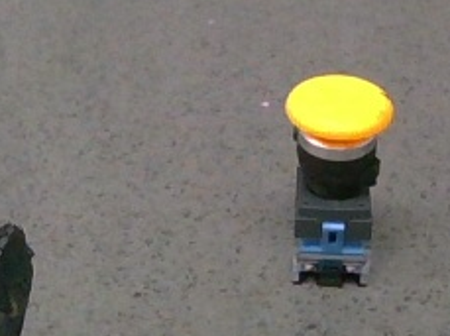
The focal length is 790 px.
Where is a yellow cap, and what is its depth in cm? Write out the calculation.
Position in the image: (335, 109)
Edge pixels: (285, 110), (393, 110)
Apparent size = 393 − 285 = 108 px
Physical size ≈ 3.9 cm
Depth = focal length × physical size / apparent size = 790 × 3.9 / 108 = 28.5 cm
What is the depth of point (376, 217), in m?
0.34
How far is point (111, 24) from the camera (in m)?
0.50
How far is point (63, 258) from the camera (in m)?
0.32
